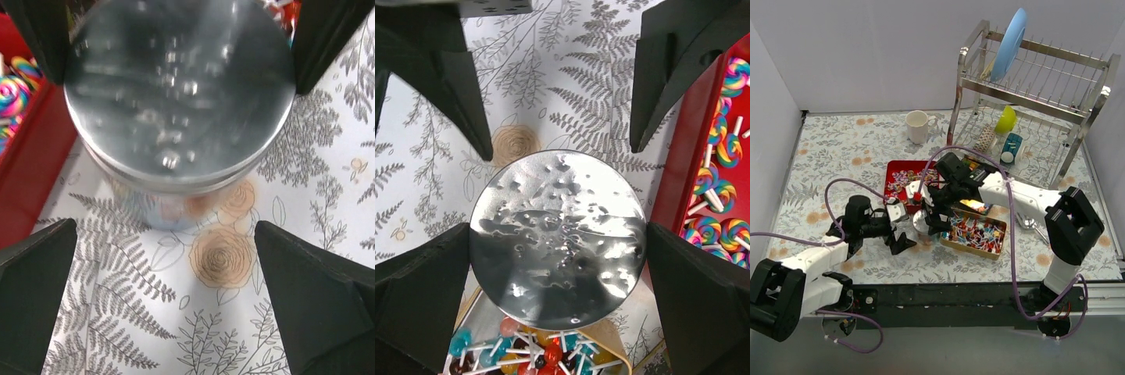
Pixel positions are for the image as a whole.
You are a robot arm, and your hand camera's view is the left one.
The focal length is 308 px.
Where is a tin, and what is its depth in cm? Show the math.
Position in the image: (178, 94)
Endpoints: (70, 115), (287, 115)
Span in the image = 287 - 70 = 217 px
Actual span ~ 7.4 cm
Depth = focal length * actual span / span in the image = 308 * 7.4 / 217 = 10.5 cm
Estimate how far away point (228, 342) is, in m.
0.178
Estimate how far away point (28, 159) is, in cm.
16.3
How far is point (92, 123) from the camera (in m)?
0.103
